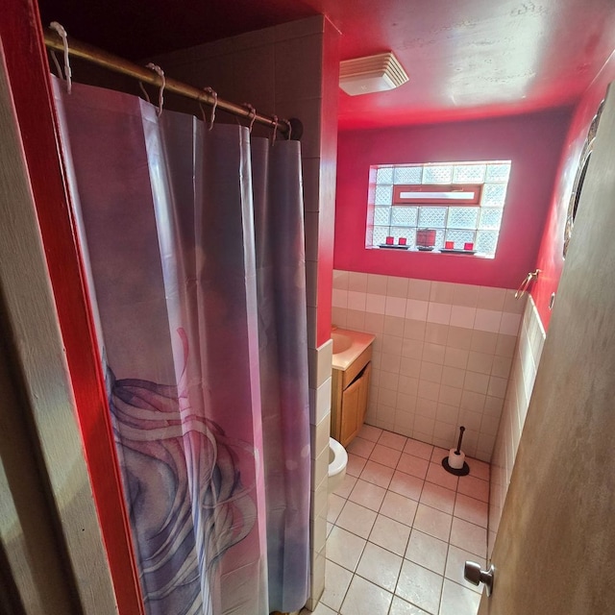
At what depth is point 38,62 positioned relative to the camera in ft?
1.18

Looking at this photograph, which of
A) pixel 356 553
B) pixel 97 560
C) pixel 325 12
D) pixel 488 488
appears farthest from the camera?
pixel 488 488

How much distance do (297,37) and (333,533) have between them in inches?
87.9

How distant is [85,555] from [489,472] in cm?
248

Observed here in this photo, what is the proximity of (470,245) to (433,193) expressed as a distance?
1.40 feet

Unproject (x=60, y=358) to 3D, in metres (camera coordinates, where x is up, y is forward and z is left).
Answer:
(-0.06, 0.37, 0.28)

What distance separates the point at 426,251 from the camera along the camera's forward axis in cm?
221

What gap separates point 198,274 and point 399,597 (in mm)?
1744

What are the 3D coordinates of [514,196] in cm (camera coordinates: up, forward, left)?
(65, 189, -121)

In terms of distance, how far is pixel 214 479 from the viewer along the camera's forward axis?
908mm

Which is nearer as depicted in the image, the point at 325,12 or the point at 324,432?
the point at 325,12

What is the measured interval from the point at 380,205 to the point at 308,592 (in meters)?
2.28

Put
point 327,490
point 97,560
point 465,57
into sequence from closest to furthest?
point 97,560 → point 465,57 → point 327,490

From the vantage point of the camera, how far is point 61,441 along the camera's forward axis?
369mm

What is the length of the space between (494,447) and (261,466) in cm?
191

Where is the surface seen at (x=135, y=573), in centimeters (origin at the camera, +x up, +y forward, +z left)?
(-45, 55, 29)

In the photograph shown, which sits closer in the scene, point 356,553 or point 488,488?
point 356,553

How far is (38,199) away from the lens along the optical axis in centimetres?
37

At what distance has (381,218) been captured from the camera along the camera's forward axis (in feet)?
7.84

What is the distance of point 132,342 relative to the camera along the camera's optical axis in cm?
64

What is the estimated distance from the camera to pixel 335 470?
1.64 m

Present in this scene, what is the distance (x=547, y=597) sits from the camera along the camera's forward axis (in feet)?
1.62
